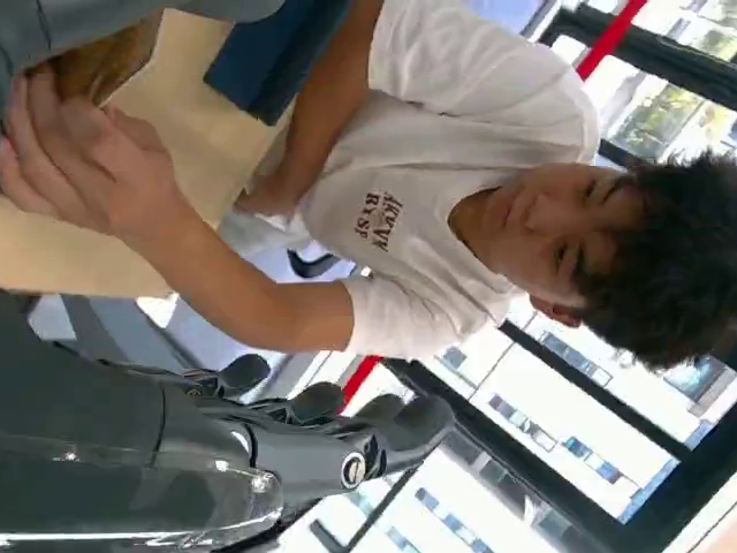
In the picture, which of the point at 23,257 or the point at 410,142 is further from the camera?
the point at 410,142

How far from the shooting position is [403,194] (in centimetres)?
67.6

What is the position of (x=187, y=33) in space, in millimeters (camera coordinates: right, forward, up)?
(-178, 472, 237)

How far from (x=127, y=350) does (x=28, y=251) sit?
981mm

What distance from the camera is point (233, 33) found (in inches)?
20.13

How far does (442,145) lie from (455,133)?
22 mm

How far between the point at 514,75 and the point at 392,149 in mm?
170

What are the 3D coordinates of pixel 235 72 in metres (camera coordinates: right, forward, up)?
(-0.144, 0.525, 0.220)

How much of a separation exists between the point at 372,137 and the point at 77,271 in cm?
40.5

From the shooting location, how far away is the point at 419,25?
579mm

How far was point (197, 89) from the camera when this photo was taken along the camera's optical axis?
0.52 meters

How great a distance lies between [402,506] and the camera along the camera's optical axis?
354.8 centimetres

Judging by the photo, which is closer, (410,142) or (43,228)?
(43,228)

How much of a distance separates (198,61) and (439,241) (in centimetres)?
35.7

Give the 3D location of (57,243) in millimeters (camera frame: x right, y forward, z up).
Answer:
(-320, 483, 34)

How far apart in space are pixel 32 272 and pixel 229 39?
1.036 ft

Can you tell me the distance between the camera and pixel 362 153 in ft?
2.27

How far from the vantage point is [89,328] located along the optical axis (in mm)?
1322

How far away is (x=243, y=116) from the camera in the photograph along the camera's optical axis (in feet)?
1.99

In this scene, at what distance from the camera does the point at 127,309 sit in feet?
4.58
